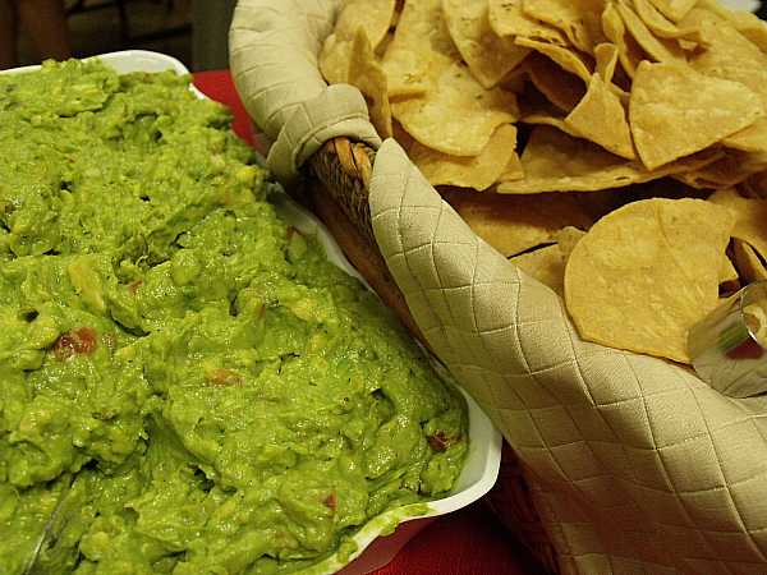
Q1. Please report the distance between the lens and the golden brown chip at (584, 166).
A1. The depth is 0.39 m.

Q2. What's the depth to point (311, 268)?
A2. 0.38 m or so.

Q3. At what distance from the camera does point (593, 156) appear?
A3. 0.39 m from the camera.

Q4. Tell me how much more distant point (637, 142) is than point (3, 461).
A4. by 0.08 m

